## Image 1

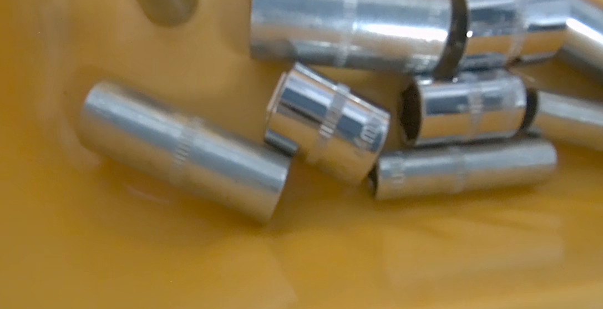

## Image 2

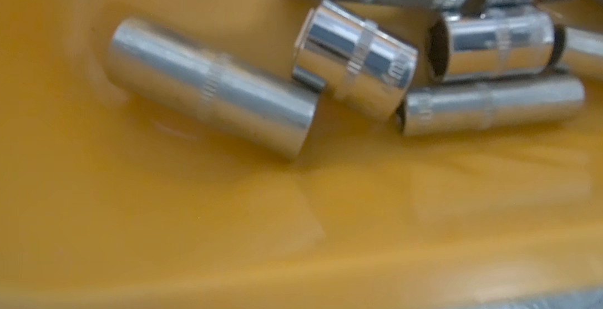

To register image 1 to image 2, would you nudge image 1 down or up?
up
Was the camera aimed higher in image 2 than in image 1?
no
